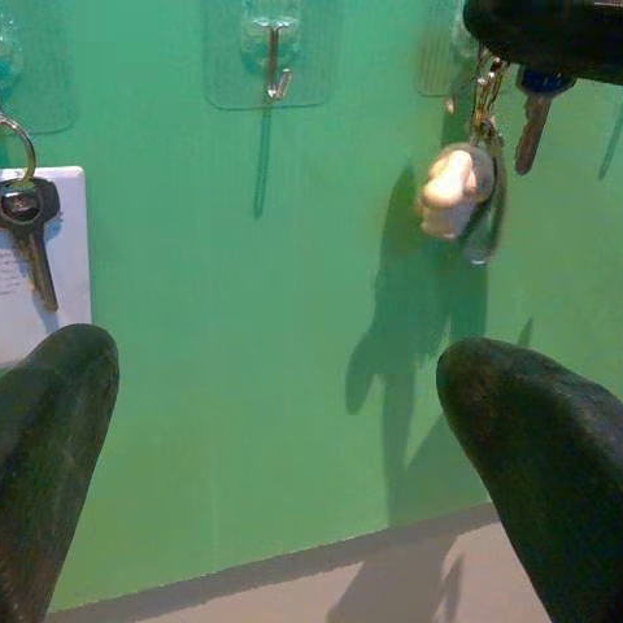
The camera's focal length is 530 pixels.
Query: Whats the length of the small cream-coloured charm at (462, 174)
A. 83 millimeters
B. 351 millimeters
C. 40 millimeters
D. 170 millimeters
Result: C
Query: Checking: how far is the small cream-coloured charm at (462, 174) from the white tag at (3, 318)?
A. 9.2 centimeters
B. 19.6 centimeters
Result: B
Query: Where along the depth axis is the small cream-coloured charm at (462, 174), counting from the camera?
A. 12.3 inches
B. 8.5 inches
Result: B
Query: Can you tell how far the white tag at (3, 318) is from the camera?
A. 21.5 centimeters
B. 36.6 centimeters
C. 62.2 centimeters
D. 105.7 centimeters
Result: A
